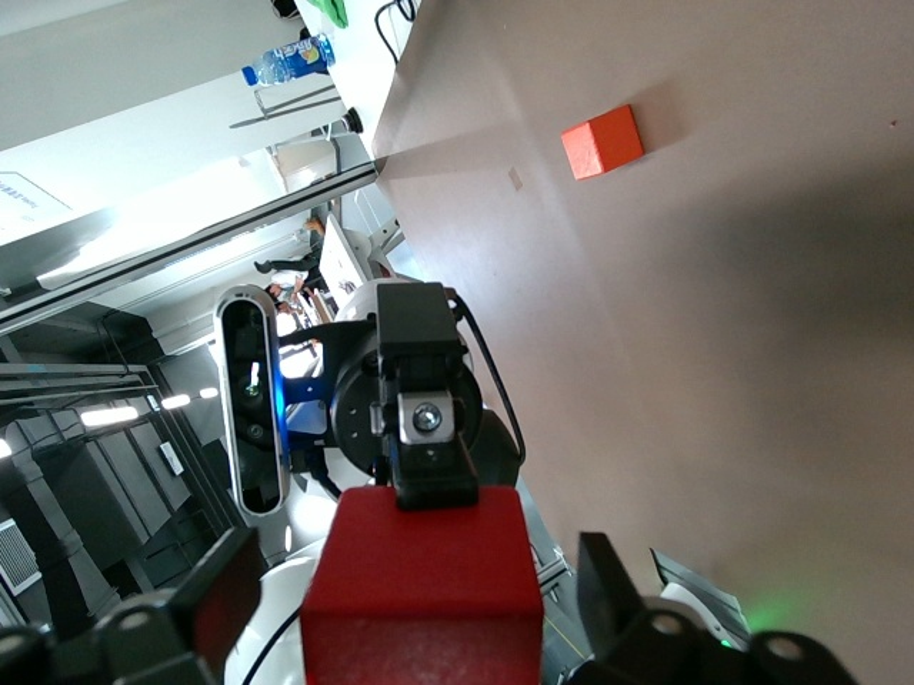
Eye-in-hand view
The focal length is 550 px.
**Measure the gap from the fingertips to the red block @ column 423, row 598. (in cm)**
1.6 cm

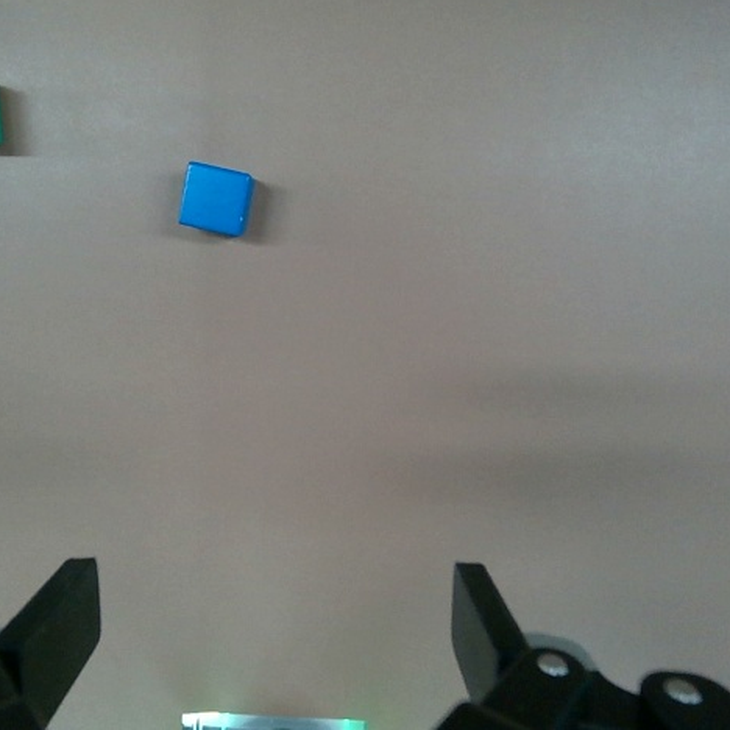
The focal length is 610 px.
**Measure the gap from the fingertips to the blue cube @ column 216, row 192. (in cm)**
37.3 cm

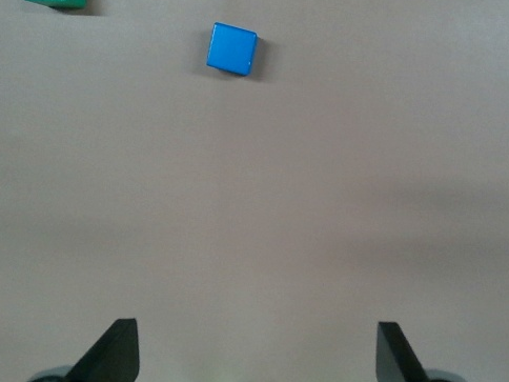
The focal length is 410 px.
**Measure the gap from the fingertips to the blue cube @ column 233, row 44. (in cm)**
38.2 cm

